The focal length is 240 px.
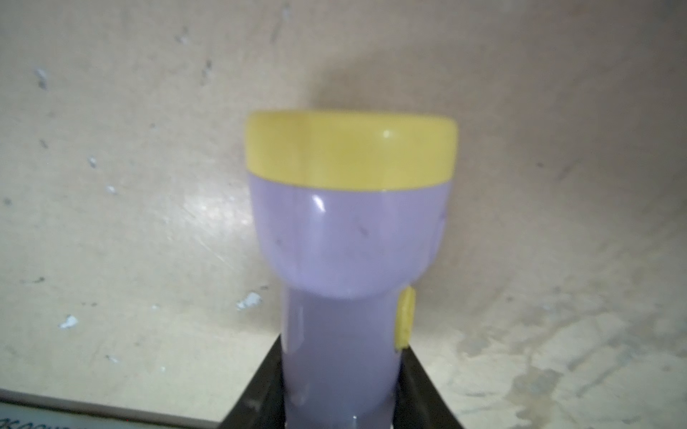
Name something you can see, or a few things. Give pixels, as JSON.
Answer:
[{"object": "lilac flashlight", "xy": [349, 241]}]

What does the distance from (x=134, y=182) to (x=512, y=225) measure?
0.143 meters

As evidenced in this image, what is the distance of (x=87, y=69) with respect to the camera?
0.245 feet

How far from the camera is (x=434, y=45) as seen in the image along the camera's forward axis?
75mm

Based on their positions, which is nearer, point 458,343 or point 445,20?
point 445,20

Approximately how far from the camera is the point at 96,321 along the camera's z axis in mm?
105

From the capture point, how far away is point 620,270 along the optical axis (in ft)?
0.340

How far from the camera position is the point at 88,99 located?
0.254 ft

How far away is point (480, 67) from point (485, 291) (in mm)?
83

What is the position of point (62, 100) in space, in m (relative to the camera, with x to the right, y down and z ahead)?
(-0.089, -0.034, 0.077)

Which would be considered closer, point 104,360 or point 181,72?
point 181,72

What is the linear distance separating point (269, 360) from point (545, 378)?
0.141 metres

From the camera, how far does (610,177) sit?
90mm

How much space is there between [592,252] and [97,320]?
214mm

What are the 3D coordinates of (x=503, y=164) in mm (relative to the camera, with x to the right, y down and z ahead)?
(60, -16, 88)

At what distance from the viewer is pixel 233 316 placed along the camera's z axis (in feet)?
0.346

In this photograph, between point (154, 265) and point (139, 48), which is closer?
point (139, 48)

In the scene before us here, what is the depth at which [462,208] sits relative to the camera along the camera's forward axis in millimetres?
93
